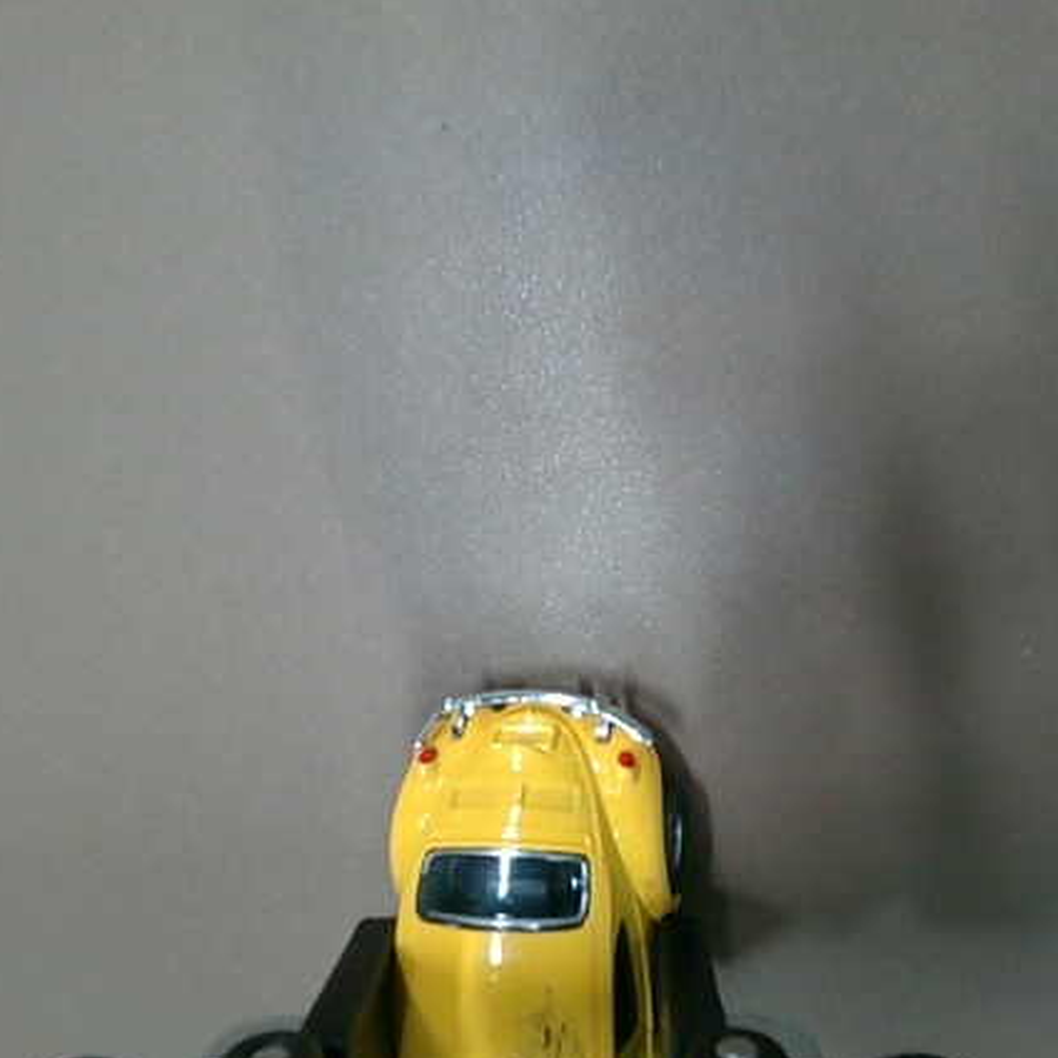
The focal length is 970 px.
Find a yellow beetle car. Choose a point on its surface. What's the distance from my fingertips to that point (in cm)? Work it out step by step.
Where the fingertips would meet: pixel (528, 970), depth ≈ 16.4 cm
Yellow beetle car: pixel (535, 849), depth ≈ 13.8 cm
Ahead = object depth - fingertip depth = 13.8 - 16.4 = -2.6 cm
Right of the fingertips ≈ 0.3 cm
Down from the fingertips ≈ -2.7 cm
Straight-line distance = sqrt(ahead^2 + right^2 + down^2) = sqrt((-2.6)^2 + 0.3^2 + (-2.7)^2) = 3.8 cm
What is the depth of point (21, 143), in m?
0.152
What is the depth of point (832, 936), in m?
0.153
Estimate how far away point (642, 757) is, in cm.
14.6
